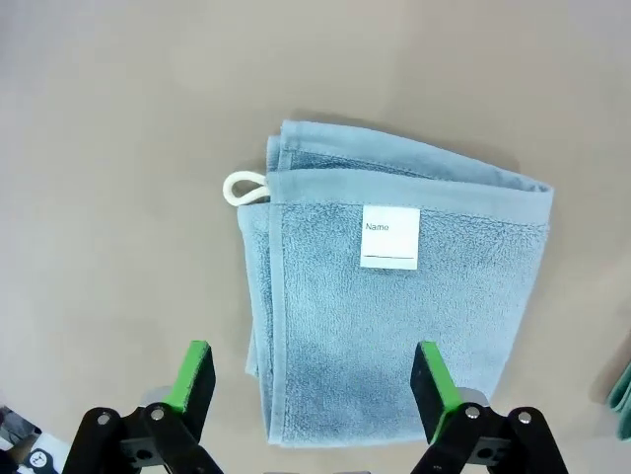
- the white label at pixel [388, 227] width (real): 31 millimetres.
